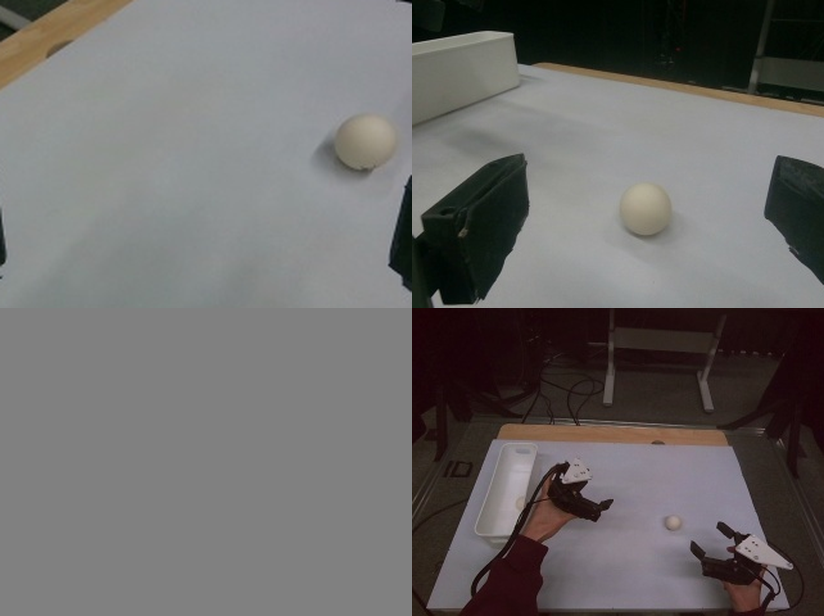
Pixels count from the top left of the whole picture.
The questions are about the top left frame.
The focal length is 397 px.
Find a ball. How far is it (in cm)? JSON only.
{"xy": [365, 140], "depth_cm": 26.5}
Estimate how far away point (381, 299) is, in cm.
23.0
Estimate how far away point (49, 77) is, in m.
0.380
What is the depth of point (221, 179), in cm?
29.1
